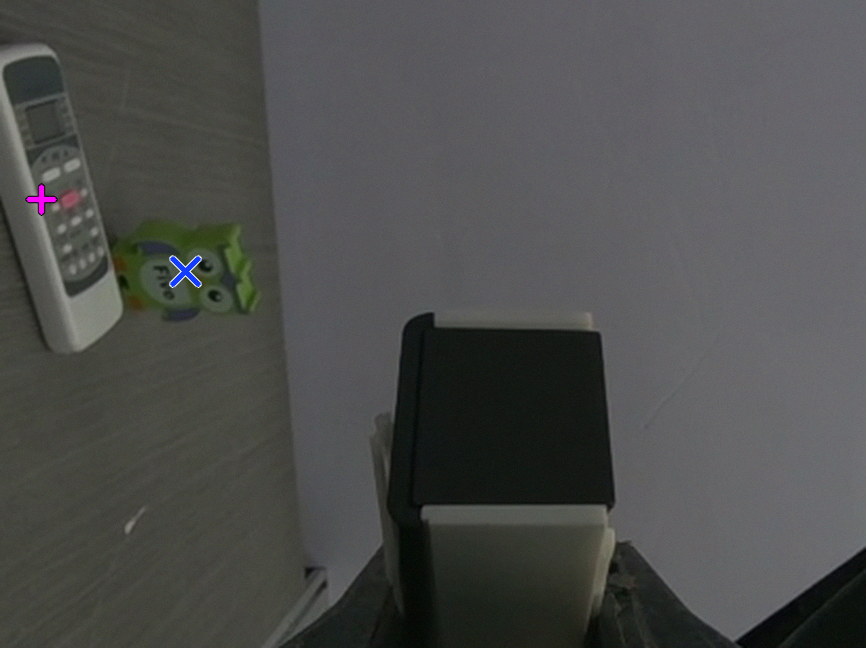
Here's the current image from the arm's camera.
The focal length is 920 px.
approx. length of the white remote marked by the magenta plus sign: 13.2 centimeters
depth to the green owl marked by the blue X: 48.9 centimeters
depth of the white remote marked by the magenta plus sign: 39.9 centimeters
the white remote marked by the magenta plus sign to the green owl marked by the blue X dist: 9.6 centimeters
